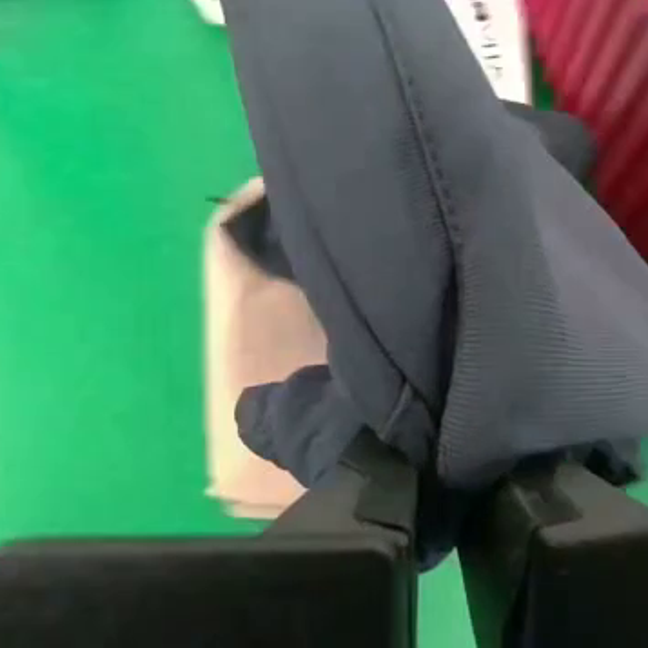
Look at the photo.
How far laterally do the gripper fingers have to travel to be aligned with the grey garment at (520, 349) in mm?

Right 11 mm.

